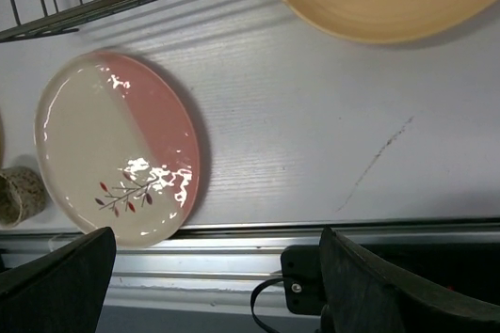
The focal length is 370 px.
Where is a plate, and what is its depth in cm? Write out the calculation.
Position in the image: (115, 136)
Endpoints: (49, 83), (185, 218)
Apparent size = √((185 - 49)² + (218 - 83)²) = 192 px
True size ≈ 20.9 cm
Depth = focal length × true size / apparent size = 370 × 20.9 / 192 = 40.3 cm
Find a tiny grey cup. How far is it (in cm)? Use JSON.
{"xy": [2, 189], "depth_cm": 46.6}
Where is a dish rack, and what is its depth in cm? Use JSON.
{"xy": [58, 20], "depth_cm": 26.1}
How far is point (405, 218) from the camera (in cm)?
31.7
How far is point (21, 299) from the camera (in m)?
0.08
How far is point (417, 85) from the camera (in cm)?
28.5
